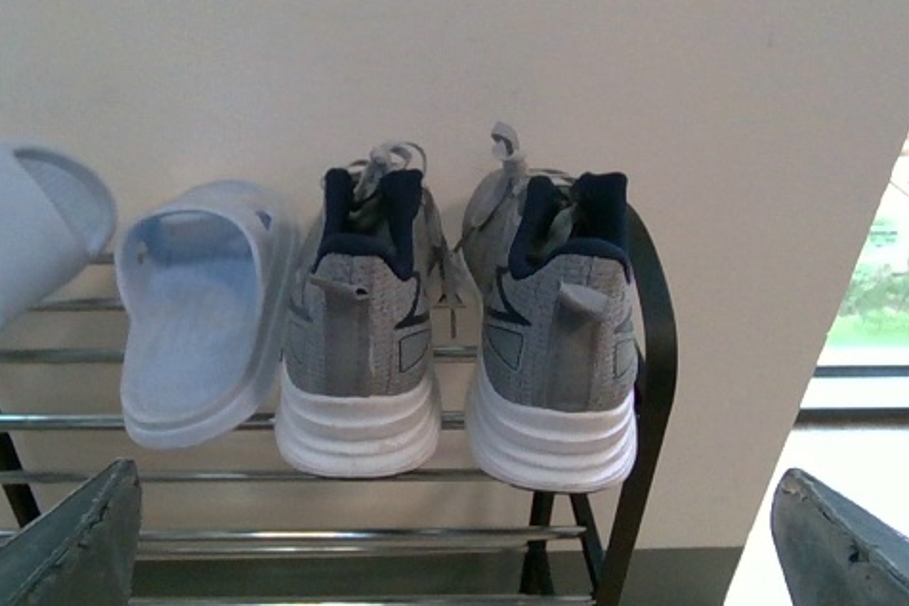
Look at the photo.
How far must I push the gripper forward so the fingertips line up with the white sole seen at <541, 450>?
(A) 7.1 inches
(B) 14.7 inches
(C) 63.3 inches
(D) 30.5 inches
(A)
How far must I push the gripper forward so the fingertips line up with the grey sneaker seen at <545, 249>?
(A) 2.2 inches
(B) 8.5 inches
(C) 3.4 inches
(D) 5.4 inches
(B)
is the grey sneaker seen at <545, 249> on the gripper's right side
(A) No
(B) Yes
(B)
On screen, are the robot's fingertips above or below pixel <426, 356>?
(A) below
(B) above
(A)
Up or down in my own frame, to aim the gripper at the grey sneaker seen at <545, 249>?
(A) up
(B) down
(B)
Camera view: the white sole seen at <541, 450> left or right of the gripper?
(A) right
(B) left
(A)
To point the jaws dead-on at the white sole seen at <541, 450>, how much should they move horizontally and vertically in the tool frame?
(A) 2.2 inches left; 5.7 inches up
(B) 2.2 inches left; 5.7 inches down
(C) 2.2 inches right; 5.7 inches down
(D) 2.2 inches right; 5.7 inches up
(C)
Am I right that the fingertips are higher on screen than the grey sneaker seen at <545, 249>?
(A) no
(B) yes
(A)
